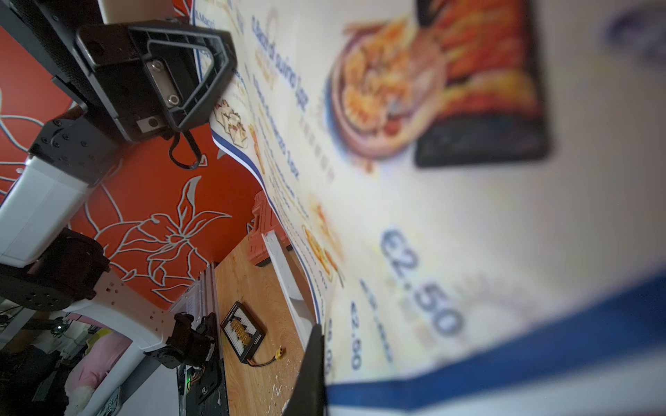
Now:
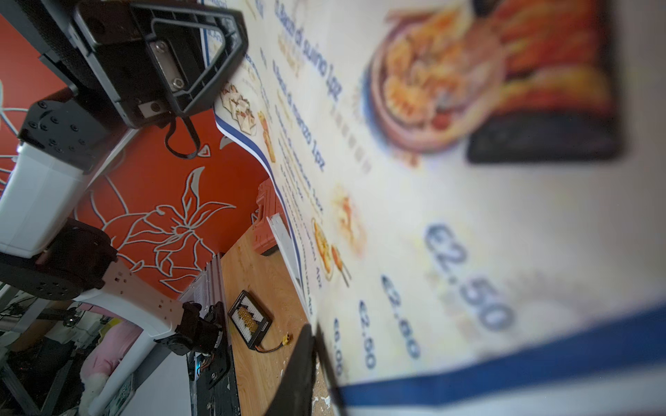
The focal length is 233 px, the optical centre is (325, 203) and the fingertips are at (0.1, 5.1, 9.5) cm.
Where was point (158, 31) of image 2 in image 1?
[153, 51]
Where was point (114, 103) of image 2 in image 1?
[114, 119]
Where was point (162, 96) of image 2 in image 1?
[159, 112]
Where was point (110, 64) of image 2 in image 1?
[108, 83]
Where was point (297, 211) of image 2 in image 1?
[288, 221]
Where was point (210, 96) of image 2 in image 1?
[203, 111]
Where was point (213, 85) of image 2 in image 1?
[206, 100]
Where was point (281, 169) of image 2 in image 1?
[270, 180]
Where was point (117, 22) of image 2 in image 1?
[115, 44]
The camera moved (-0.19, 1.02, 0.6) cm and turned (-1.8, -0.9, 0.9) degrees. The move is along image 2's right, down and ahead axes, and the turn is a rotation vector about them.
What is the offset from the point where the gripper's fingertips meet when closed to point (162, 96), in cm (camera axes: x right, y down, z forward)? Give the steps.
Match in image 1: (159, 112)
Lens distortion: small, but non-square pixels can throw off triangulation
Depth ≈ 17.7 cm
Right of the camera ≈ -12.4 cm
Down from the camera ≈ -7.5 cm
Offset = (right, down, depth) − fingertips = (-12.4, -7.5, 17.7) − (0.1, 5.1, 9.5) = (-12.5, -12.6, 8.2) cm
Between the fingers? no
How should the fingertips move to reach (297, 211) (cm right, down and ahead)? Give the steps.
Match in image 1: (288, 221)
Lens distortion: small, but non-square pixels can throw off triangulation
Depth ≈ 12.6 cm
Right of the camera = (x − centre x) × depth ÷ focal length = (297 − 325) × 12.6 ÷ 233 = -1.5 cm
Down from the camera = (y − centre y) × depth ÷ focal length = (211 − 203) × 12.6 ÷ 233 = 0.4 cm
Offset = (right, down, depth) − fingertips = (-1.5, 0.4, 12.6) − (0.1, 5.1, 9.5) = (-1.6, -4.7, 3.1) cm
Between the fingers? no
